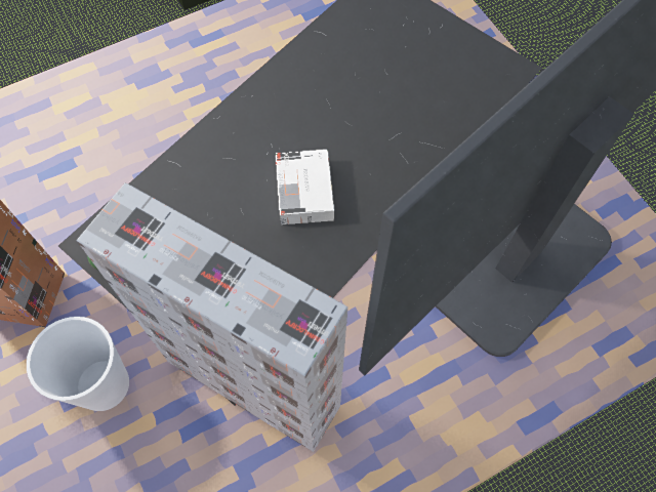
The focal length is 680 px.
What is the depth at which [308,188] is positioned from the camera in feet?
2.70

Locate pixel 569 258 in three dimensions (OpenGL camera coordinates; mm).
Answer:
(283, -15, -803)

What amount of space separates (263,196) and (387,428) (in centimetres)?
31.8

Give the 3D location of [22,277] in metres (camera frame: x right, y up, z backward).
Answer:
(-0.316, -0.032, -0.706)

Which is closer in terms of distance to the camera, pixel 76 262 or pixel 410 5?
pixel 76 262

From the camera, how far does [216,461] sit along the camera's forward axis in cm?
71.3

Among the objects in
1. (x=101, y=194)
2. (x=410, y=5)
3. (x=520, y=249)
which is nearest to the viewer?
(x=520, y=249)

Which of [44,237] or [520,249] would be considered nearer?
[520,249]

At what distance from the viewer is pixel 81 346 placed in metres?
0.72

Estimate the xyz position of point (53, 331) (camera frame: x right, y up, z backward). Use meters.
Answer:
(-0.269, -0.084, -0.672)

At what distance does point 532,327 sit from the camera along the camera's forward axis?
76.6 cm

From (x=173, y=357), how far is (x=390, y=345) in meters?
0.23

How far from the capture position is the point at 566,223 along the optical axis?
82.3 cm

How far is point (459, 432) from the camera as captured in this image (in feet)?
2.38

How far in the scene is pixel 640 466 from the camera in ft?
4.43

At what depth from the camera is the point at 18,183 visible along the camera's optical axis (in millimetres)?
857

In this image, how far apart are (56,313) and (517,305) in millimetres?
526

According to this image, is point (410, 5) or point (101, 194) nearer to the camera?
point (101, 194)

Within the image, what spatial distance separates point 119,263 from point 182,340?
0.13 meters

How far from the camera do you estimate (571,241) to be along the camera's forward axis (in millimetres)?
813

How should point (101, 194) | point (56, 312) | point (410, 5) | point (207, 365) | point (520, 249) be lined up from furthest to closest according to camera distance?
point (410, 5) > point (101, 194) > point (56, 312) > point (520, 249) > point (207, 365)

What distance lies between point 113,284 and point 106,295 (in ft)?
0.87
